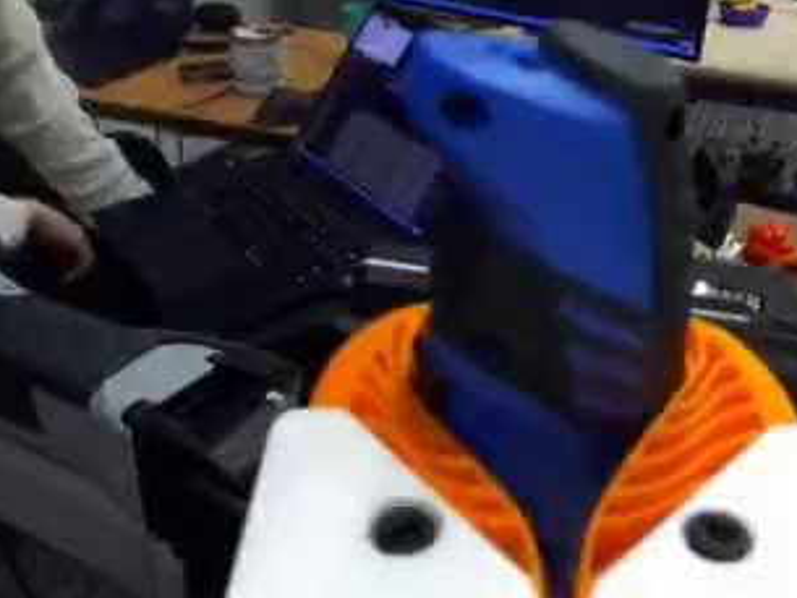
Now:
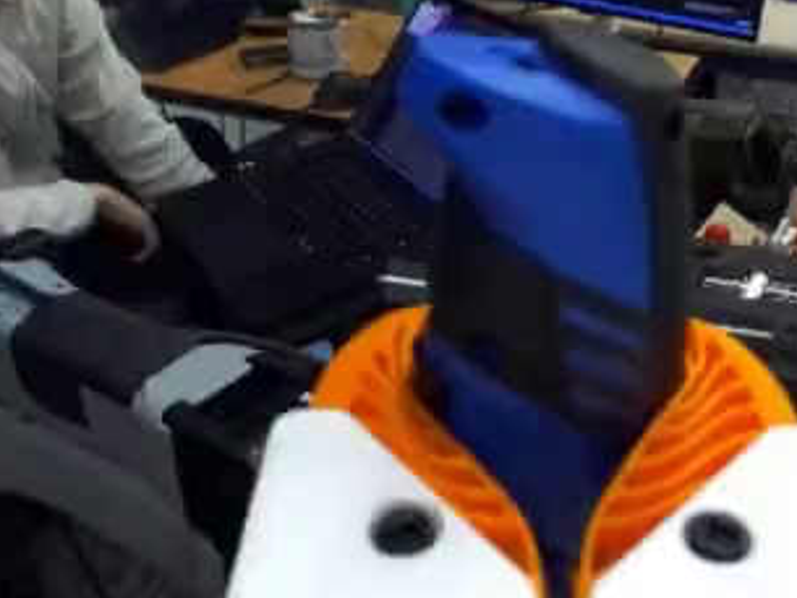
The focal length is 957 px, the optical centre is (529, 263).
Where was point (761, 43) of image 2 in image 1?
[703, 64]
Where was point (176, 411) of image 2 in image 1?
[137, 411]
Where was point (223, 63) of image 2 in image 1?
[162, 79]
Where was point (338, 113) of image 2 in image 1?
[282, 129]
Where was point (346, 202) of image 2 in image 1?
[293, 215]
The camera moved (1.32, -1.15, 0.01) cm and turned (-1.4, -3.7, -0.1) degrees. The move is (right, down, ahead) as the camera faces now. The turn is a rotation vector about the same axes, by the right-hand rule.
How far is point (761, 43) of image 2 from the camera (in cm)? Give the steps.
Match in image 1: (703, 64)
Lens distortion: small
Without the rotation = (703, 64) rotated by (1.4, 3.7, 0.1) degrees = (769, 37)
Shift in x = 769 - 761 = 8 px, too small to triangulate
Depth by eye ≈ 200.1 cm
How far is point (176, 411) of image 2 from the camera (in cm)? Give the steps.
Match in image 1: (137, 411)
Lens distortion: small
Without the rotation = (137, 411) rotated by (1.4, 3.7, 0.1) degrees = (208, 383)
Shift in x = 208 - 176 = 32 px
Pixels from centre = 208 - 529 = -321 px
Depth = (focal length * move right - pixels from centre * move ahead) / shift = (957 * 1.32 - (-321) * 0.01) / 32 = (1263.24 - (-3.21)) / 32 = 1266.45 / 32 = 39.6 cm
